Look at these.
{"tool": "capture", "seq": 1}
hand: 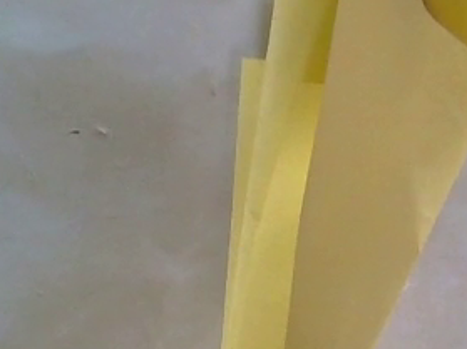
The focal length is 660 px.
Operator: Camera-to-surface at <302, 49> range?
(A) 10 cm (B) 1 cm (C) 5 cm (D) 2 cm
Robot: A
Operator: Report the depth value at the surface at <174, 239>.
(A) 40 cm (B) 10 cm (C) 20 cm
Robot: B
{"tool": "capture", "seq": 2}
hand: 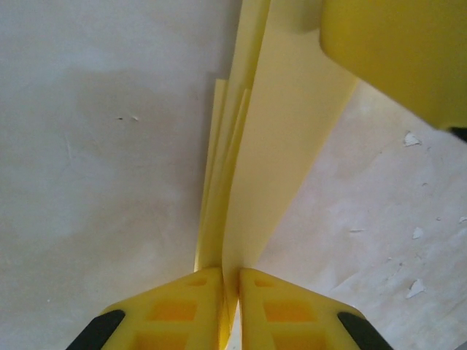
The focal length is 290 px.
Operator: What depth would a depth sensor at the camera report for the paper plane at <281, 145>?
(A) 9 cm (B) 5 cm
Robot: A
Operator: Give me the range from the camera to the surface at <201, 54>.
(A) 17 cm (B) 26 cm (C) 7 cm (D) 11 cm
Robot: C
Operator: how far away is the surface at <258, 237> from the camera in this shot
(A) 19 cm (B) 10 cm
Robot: B
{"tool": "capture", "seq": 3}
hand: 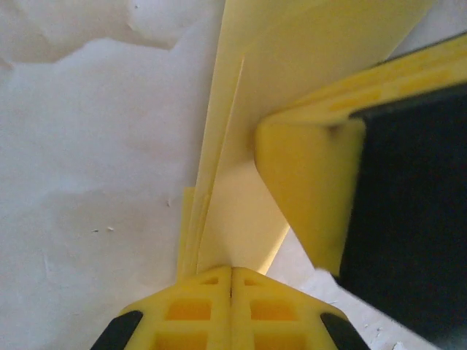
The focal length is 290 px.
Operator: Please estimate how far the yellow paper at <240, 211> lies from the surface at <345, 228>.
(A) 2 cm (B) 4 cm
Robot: B
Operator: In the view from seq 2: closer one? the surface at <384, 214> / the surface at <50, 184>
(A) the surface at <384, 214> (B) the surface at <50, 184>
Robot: B
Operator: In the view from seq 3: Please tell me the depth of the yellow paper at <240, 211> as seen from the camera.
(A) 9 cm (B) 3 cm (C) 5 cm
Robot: A
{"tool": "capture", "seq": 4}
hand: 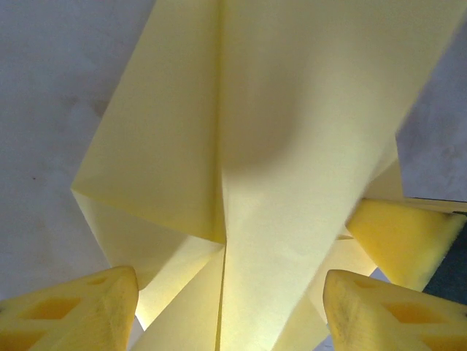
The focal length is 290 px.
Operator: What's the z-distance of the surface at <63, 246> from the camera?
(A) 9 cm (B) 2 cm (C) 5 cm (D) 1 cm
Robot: A
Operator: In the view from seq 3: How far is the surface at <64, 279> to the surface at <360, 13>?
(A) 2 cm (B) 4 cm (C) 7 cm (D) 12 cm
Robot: D
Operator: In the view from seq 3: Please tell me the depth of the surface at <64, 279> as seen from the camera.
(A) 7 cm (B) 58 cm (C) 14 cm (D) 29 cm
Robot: A
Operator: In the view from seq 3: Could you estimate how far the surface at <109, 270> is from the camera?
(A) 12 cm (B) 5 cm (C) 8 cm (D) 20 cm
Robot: C
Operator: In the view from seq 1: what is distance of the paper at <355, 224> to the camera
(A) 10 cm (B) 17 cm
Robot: A
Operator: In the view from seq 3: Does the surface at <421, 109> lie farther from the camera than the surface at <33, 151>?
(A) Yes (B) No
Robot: B
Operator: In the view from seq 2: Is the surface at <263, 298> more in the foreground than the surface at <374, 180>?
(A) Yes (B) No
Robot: A
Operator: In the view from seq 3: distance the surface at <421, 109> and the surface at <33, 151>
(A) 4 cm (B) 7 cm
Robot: B
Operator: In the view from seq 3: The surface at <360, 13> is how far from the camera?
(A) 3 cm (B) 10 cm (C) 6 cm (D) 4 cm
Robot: B
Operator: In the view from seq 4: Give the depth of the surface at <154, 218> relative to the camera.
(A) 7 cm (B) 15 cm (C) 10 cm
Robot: C
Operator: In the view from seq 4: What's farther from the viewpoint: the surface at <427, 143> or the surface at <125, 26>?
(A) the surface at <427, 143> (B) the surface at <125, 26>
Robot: A
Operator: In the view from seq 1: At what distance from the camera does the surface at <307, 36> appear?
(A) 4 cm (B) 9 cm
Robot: B
